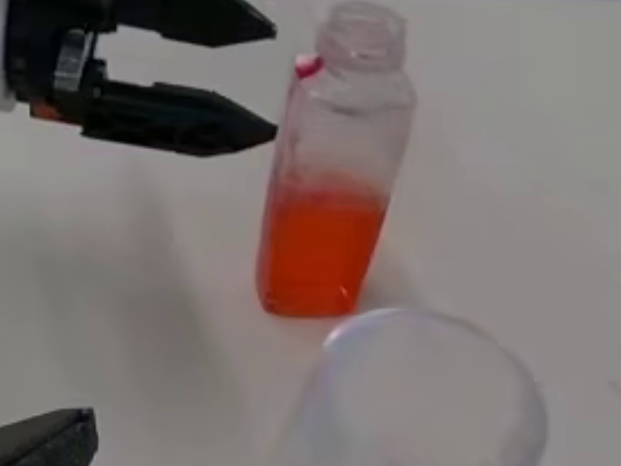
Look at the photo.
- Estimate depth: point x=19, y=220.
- 49.4 centimeters
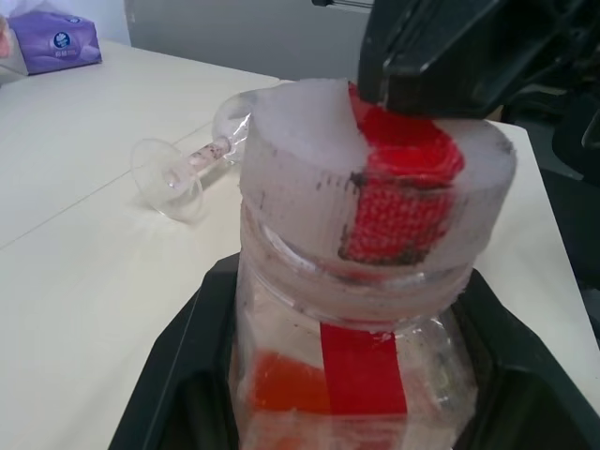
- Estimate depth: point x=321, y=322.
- 6.2 centimeters
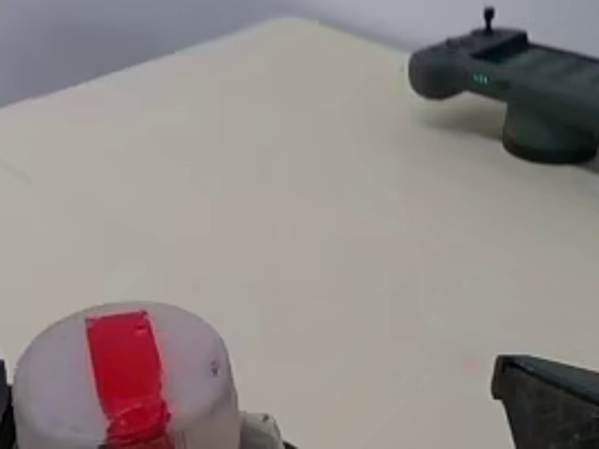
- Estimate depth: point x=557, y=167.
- 64.7 centimeters
